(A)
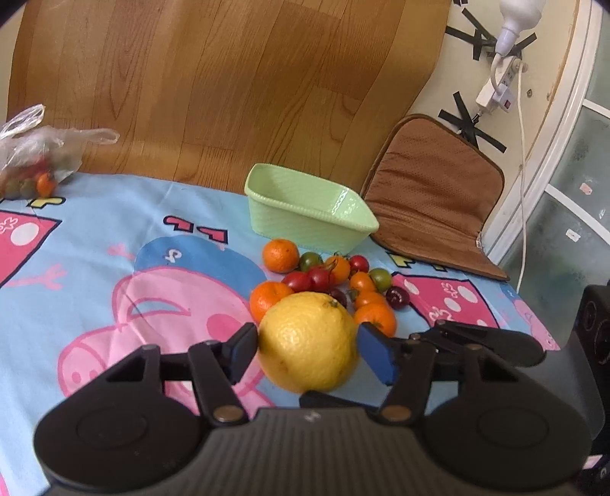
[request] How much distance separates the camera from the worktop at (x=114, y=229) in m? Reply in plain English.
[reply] The worktop at (x=114, y=229) lies at roughly 0.245 metres from the camera.
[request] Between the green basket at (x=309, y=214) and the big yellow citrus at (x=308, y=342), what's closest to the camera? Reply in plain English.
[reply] From the camera's viewpoint, the closer of the green basket at (x=309, y=214) and the big yellow citrus at (x=308, y=342) is the big yellow citrus.
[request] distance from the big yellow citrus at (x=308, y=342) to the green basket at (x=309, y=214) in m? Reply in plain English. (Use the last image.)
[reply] The distance of the big yellow citrus at (x=308, y=342) from the green basket at (x=309, y=214) is about 0.197 metres.
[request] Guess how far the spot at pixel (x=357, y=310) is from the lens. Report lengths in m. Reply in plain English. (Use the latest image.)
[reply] The spot at pixel (x=357, y=310) is at a depth of 0.250 metres.
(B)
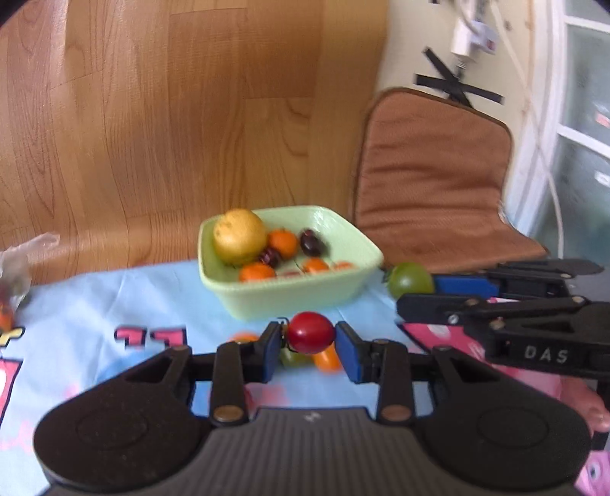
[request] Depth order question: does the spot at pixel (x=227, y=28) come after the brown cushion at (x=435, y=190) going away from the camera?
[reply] no
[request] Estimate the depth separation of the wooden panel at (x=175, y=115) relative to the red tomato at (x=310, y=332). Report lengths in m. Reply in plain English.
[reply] With the red tomato at (x=310, y=332) set to zero depth, the wooden panel at (x=175, y=115) sits at 0.130 metres.
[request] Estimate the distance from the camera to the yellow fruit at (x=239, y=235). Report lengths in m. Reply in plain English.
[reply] Measured from the camera, the yellow fruit at (x=239, y=235) is 0.303 metres away.
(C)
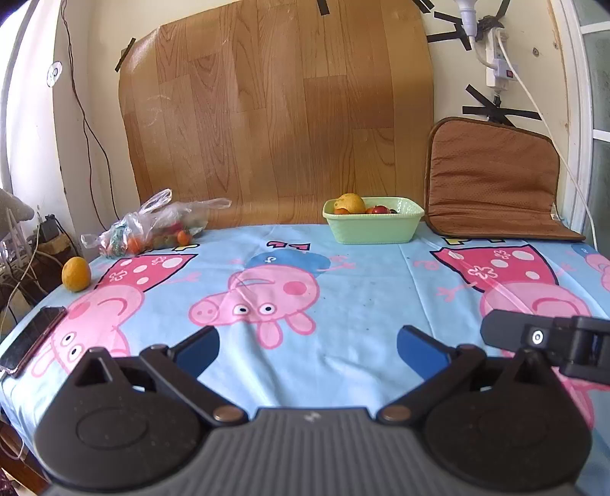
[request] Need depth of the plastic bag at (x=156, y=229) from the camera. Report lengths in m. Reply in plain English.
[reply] By my estimate, the plastic bag at (x=156, y=229) is 0.515 metres from the camera.
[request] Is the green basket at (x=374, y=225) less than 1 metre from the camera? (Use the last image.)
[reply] yes
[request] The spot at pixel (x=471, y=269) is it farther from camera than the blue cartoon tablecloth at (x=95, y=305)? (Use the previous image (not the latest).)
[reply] yes
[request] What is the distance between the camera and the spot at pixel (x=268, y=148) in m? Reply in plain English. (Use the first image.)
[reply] In camera coordinates, the spot at pixel (x=268, y=148) has a depth of 0.438 metres.
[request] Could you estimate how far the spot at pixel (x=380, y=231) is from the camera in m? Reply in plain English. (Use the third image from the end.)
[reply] The spot at pixel (x=380, y=231) sits 0.464 metres from the camera.
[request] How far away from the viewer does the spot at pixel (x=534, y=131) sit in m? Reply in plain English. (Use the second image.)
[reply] From where the picture was taken, the spot at pixel (x=534, y=131) is about 0.424 metres away.
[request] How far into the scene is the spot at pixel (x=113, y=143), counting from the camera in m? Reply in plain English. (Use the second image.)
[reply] Seen from the camera, the spot at pixel (x=113, y=143) lies at a depth of 0.263 metres.
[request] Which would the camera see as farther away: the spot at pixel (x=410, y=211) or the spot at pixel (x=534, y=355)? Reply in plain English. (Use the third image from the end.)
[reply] Checking the spot at pixel (x=410, y=211) against the spot at pixel (x=534, y=355), the farther from the camera turns out to be the spot at pixel (x=410, y=211).
